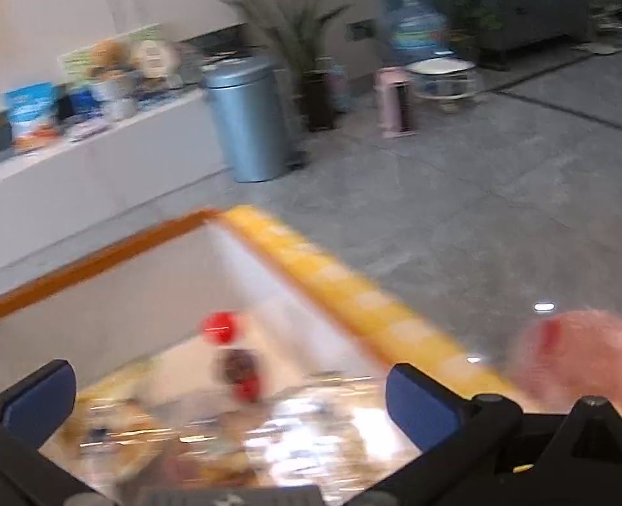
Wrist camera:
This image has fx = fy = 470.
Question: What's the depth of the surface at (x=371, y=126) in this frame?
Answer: 6.1 ft

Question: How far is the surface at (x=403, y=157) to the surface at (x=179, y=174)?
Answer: 2.6 ft

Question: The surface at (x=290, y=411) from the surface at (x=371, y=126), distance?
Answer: 5.7 ft

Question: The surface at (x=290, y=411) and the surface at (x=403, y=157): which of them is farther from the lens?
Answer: The surface at (x=403, y=157)

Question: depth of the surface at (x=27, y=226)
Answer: 4.7 ft

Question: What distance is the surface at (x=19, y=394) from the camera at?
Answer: 0.3 ft

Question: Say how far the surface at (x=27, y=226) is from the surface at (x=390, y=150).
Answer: 4.2 ft

